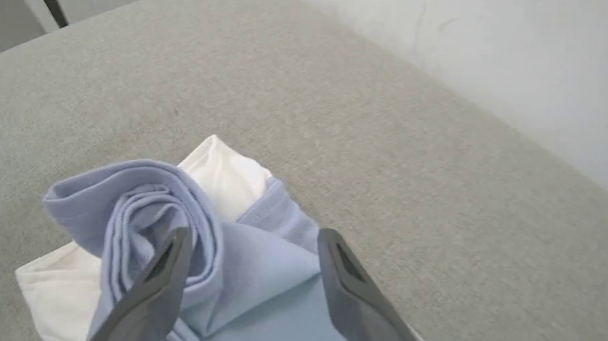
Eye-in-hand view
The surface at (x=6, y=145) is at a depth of 247 millimetres.
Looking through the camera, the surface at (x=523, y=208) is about 276 millimetres away.
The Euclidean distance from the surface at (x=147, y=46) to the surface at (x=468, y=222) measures 351 millimetres.
